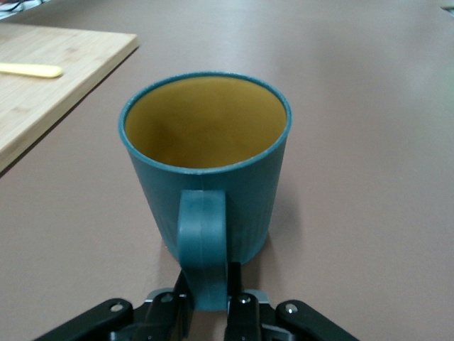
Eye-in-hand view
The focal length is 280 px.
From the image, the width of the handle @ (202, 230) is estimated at 1.7 centimetres.
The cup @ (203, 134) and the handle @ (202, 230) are 8.4 centimetres apart.
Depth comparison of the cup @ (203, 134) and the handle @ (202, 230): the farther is the cup.
